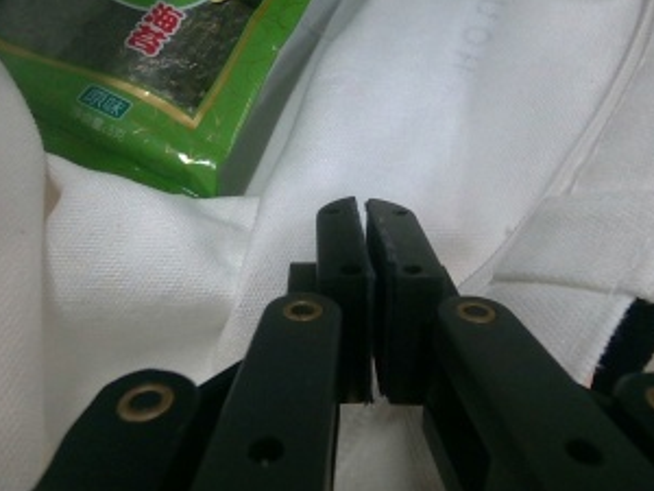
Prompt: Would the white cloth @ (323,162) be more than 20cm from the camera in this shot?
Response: No

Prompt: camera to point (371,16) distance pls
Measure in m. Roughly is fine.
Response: That's 0.15m.

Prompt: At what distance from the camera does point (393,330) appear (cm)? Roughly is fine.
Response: Point (393,330) sits about 8cm away.

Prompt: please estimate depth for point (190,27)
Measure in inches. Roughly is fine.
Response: I'd estimate 6in.

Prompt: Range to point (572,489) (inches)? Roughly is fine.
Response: It's about 2in away.

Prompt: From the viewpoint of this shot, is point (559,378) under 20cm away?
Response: Yes

